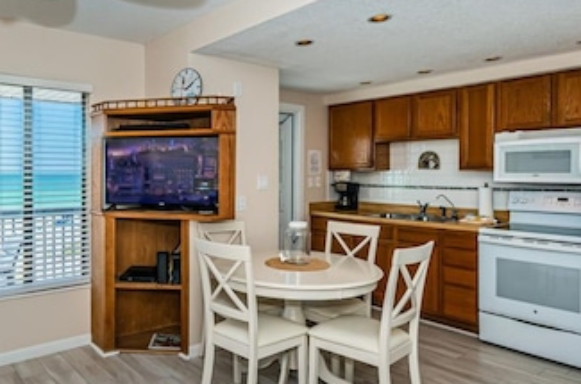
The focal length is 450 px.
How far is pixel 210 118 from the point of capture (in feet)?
11.1

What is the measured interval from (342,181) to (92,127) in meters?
3.12

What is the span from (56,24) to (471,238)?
12.3 feet

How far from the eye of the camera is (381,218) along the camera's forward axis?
4.70 m

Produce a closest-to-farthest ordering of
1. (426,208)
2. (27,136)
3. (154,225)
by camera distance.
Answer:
(27,136)
(154,225)
(426,208)

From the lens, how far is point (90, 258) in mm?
3466

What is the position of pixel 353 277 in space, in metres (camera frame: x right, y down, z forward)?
(0.32, 0.49, 2.64)

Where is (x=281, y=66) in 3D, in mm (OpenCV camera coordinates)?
(-119, -1068, 3942)

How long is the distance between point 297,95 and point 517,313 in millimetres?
2992

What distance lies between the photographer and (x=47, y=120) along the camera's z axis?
10.6ft

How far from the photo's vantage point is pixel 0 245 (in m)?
2.97

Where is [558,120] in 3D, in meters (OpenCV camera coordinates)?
(2.05, -0.56, 4.02)

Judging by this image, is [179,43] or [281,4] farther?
[179,43]

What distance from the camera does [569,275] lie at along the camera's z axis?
11.8ft

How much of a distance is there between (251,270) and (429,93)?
3.16m

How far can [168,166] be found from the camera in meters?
3.32

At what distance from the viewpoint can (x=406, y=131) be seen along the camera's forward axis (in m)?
4.93

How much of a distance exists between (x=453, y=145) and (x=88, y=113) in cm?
354

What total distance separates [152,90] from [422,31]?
2.08m

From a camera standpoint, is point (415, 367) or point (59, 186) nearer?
point (415, 367)

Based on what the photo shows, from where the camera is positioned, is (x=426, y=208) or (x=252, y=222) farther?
(x=426, y=208)

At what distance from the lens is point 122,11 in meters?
2.94

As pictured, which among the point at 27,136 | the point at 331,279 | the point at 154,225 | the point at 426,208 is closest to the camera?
the point at 331,279
